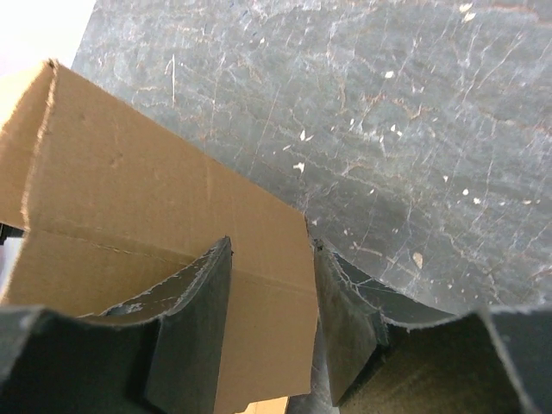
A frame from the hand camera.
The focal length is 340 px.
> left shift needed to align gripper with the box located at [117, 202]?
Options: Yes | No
Yes
